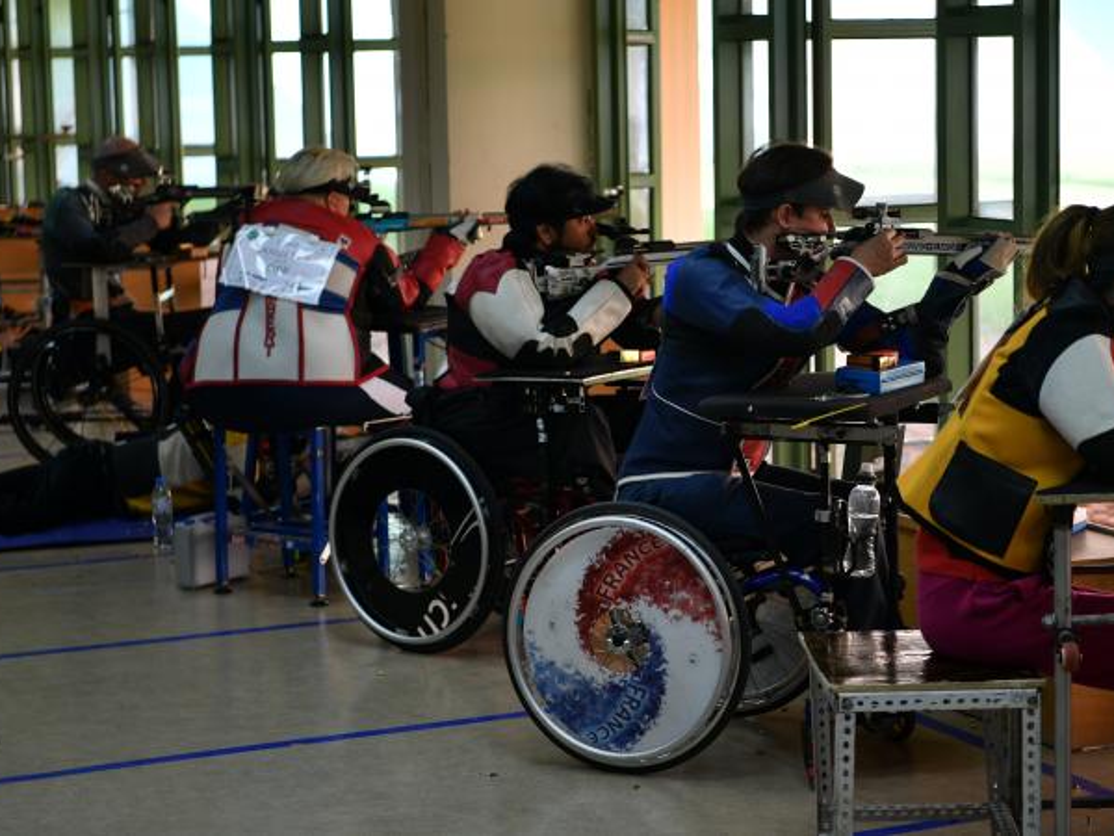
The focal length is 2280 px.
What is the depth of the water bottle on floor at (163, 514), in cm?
718.4
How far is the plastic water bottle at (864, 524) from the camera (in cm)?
416.4
